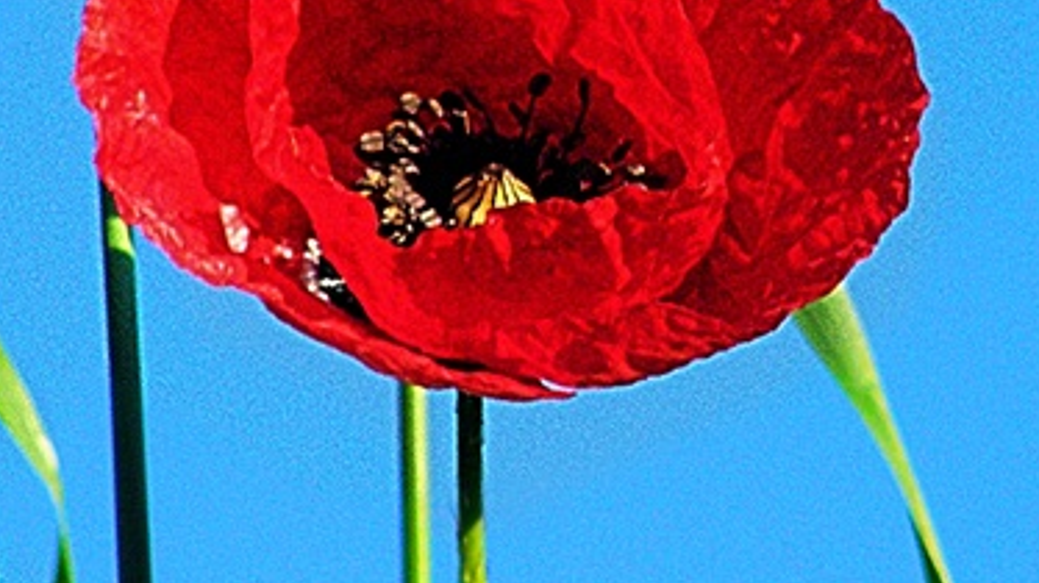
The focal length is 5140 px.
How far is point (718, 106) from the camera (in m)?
0.401
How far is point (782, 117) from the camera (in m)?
0.407
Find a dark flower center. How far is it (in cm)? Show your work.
Position in the image: (481, 162)
Edge pixels: (356, 181), (632, 148)
Size in the image = √((632 - 356)² + (181 - 148)²) = 278 px
Actual size ≈ 2.3 cm
Depth = focal length × actual size / size in the image = 5140 × 2.3 / 278 = 42.5 cm
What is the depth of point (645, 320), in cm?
38.4
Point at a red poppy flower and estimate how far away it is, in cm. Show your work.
Position in the image: (504, 117)
Edge pixels: (79, 76), (912, 151)
Size in the image = √((912 - 79)² + (151 - 76)²) = 836 px
Actual size ≈ 6.6 cm
Depth = focal length × actual size / size in the image = 5140 × 6.6 / 836 = 40.6 cm
